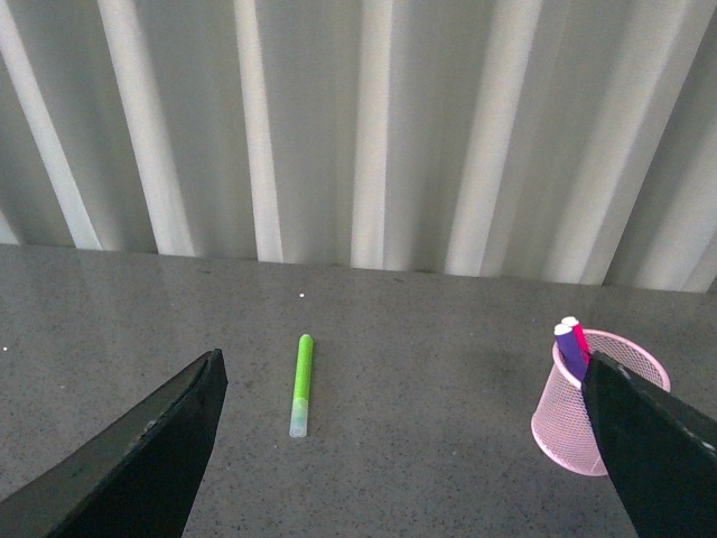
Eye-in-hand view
the green marker horizontal side vs hand = left
the green marker vert. offset from the gripper's centerline, wrist cam (meters) = 0.258 down
fingers to the green marker forward along the gripper's axis (meters) = 0.233
